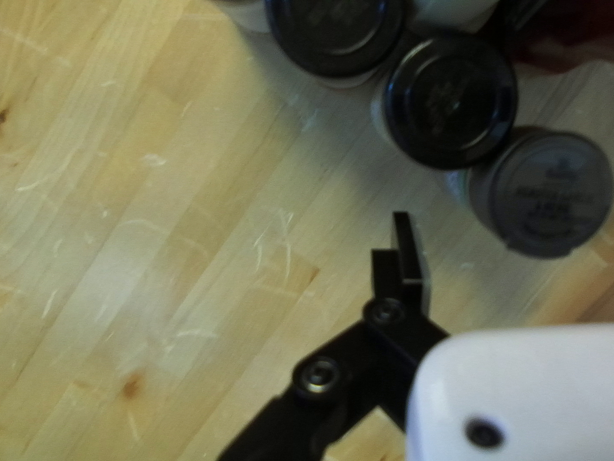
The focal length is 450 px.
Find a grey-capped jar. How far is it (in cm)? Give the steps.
Location: (549, 195)
Opposite edges: (496, 234), (596, 144)
Size in the image = √((596 - 496)² + (234 - 144)²) = 135 px
Physical size ≈ 4.3 cm
Distance from the camera = focal length × physical size / size in the image = 450 × 4.3 / 135 = 14.3 cm
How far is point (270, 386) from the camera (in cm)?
29.1
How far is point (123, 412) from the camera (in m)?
0.29
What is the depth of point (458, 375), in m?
0.08
